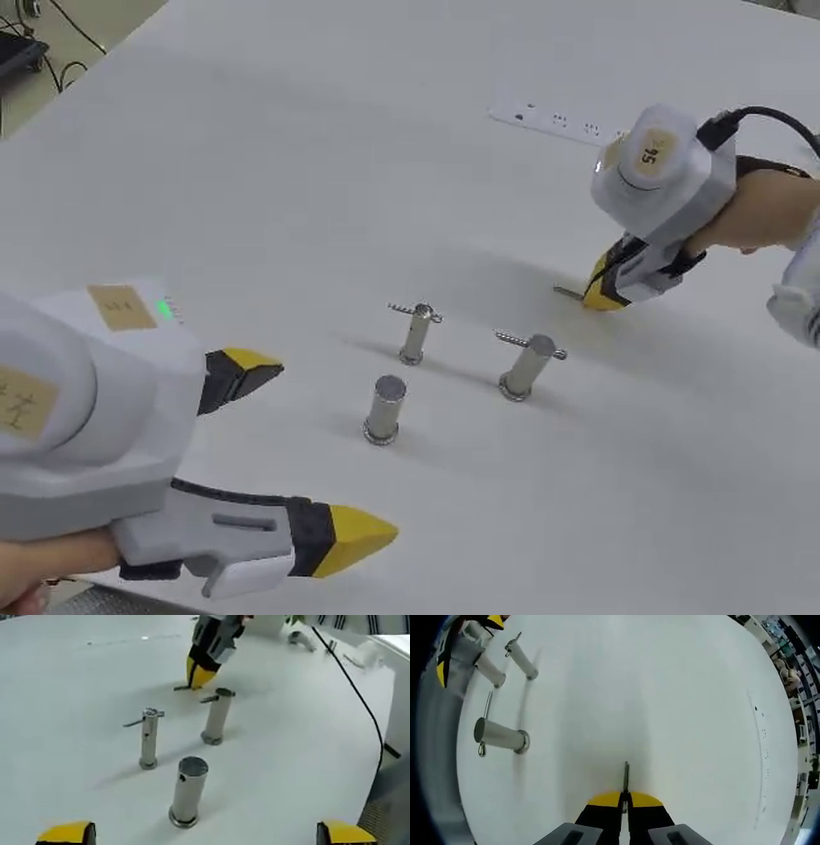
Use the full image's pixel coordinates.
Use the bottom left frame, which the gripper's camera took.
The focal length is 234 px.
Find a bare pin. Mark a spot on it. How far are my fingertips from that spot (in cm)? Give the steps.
Where the fingertips would meet: pixel (208, 832), depth ≈ 11.6 cm
Bare pin: pixel (189, 791), depth ≈ 15.6 cm
Forward = object depth − fingertip depth = 15.6 − 11.6 = 4.0 cm
Right of the fingertips ≈ -1.2 cm
Down from the fingertips ≈ -1.2 cm
Straight-line distance = √(forward² + right² + down²) = √(4.0² + (-1.2)² + (-1.2)²) = 4.3 cm
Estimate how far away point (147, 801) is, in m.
0.194
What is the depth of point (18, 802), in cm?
15.4
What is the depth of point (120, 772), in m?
0.214
